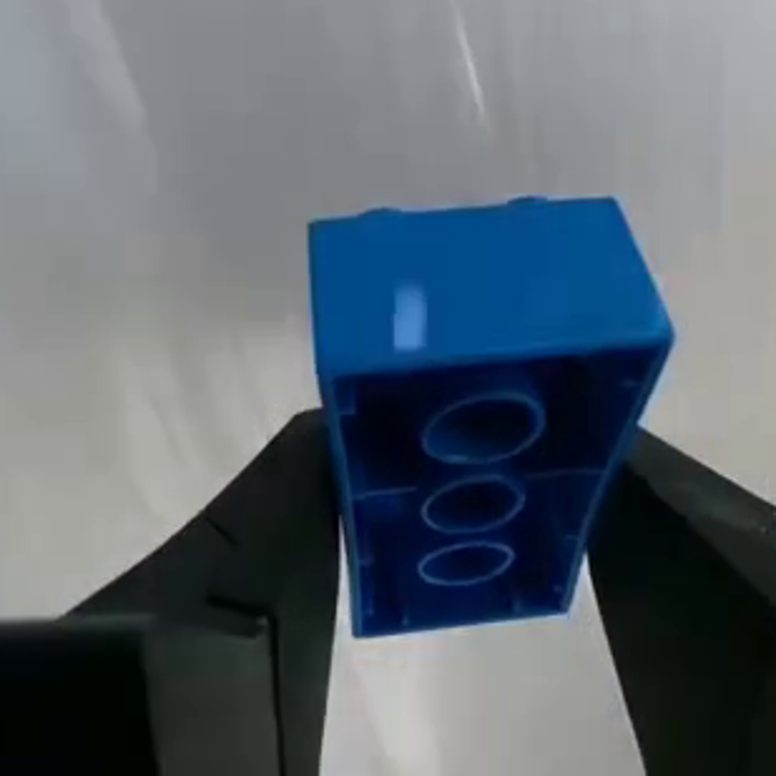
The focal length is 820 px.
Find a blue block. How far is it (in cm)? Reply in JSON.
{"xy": [493, 335], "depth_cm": 6.7}
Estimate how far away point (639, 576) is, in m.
0.082
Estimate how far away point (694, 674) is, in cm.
7.2
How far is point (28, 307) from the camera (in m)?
0.123
